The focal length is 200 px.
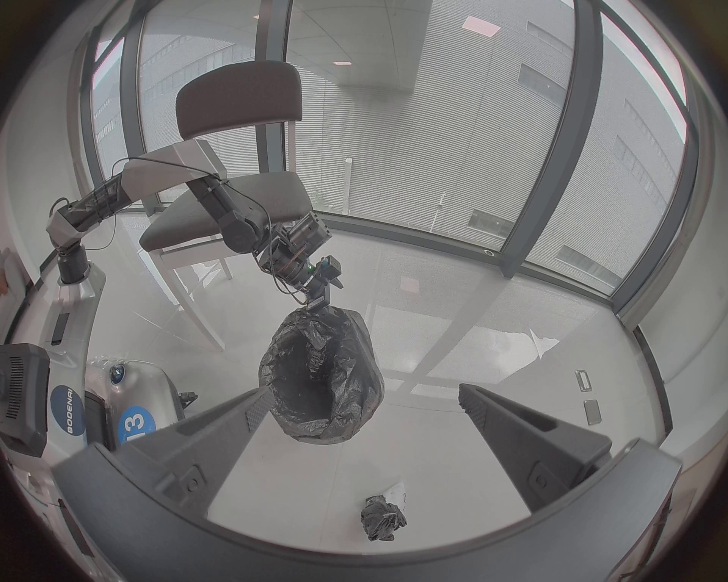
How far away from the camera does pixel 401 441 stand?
452mm

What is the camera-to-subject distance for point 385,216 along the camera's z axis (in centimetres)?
112.5

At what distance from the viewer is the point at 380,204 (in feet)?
3.56

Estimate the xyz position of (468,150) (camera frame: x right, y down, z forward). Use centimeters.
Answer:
(52.2, -71.0, 78.7)

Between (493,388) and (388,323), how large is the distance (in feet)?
1.52

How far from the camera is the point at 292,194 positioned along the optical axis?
40.2 cm

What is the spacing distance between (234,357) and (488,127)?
145.5 centimetres

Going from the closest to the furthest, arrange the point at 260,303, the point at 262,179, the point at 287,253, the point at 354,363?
1. the point at 287,253
2. the point at 354,363
3. the point at 262,179
4. the point at 260,303

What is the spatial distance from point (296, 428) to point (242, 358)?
0.40m

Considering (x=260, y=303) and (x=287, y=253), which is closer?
(x=287, y=253)

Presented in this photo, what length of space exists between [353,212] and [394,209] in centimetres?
24.6

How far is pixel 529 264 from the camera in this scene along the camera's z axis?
107.9cm

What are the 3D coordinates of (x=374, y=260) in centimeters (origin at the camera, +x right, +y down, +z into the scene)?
(5.0, -15.6, 99.0)

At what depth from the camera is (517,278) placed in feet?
3.50

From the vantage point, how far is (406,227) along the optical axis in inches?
45.13

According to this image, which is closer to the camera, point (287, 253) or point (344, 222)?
point (287, 253)

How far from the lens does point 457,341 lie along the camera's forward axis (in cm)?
70.2

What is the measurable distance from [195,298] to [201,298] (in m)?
0.03

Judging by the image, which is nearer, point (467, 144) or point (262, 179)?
point (262, 179)

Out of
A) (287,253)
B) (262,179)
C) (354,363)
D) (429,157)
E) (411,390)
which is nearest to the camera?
(287,253)

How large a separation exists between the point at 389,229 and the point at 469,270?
20.58 inches

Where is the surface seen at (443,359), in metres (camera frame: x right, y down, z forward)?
(0.280, 0.243, 0.647)

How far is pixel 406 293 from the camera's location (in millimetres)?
857
